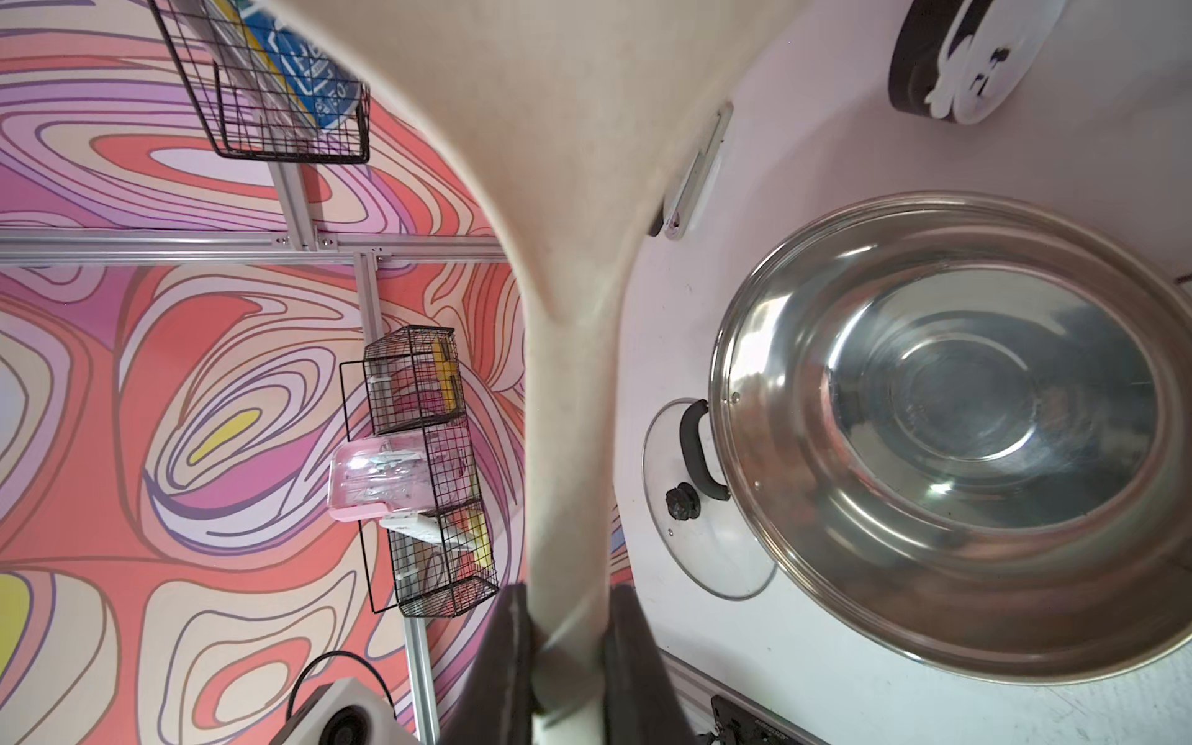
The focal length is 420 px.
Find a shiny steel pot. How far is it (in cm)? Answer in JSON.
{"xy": [950, 397], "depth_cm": 32.1}
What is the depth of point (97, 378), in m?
0.552
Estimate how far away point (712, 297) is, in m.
0.514
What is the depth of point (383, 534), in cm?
64.9
